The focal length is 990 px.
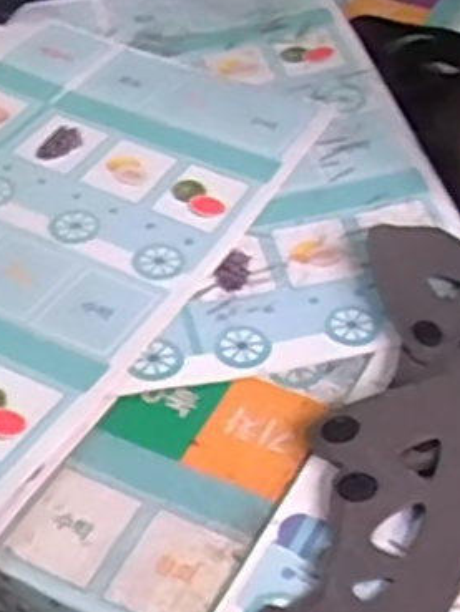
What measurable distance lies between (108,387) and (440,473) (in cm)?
22.5

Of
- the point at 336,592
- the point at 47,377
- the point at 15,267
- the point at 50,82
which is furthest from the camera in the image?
the point at 50,82

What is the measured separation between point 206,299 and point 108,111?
232 millimetres

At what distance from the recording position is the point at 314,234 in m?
0.775

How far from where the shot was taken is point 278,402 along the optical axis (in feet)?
2.206

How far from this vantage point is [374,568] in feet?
1.915

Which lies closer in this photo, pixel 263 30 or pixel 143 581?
pixel 143 581

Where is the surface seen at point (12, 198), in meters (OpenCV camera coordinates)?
(-0.173, -0.087, 0.800)

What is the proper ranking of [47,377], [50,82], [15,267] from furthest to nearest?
[50,82] > [15,267] > [47,377]

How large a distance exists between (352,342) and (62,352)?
203mm

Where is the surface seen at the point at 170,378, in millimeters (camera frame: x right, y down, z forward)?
(-40, 49, 682)

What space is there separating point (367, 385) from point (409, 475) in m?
0.083

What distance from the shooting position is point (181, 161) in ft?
2.687

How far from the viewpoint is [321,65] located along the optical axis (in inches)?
34.47

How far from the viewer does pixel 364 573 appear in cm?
58.0

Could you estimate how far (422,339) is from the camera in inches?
26.78

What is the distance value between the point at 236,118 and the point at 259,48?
0.334ft

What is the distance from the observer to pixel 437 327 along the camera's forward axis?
68.4 cm

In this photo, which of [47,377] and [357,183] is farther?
[357,183]

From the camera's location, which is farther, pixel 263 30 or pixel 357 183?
pixel 263 30

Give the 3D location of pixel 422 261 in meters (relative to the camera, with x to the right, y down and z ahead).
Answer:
(0.144, -0.034, 0.734)

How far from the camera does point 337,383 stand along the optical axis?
2.243ft

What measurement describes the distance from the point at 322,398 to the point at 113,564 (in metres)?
0.178
